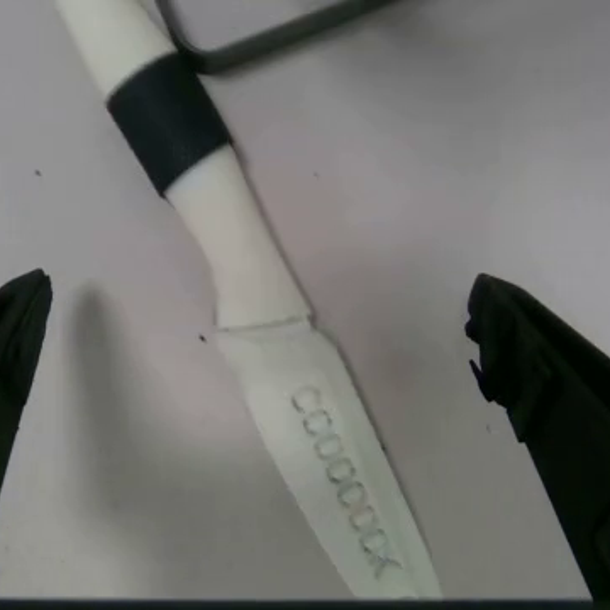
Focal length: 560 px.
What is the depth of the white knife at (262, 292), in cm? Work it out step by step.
Real span ≈ 2.0 cm
Edges: (217, 314), (291, 278)
Apparent span = √((291 − 217)² + (314 − 278)²) = 82 px
Distance from the camera = focal length × real span ÷ apparent span = 560 × 2.0 ÷ 82 = 13.7 cm
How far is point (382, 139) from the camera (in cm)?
13.4
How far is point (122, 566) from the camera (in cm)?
14.3
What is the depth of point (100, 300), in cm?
13.5
